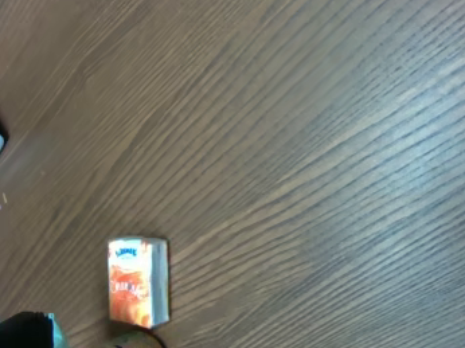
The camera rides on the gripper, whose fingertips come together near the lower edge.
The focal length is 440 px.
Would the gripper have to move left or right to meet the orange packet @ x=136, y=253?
Left

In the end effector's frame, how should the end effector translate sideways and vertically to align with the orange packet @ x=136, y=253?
Left by 11.2 centimeters, down by 14.8 centimeters

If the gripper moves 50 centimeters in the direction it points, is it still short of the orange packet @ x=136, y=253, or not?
No

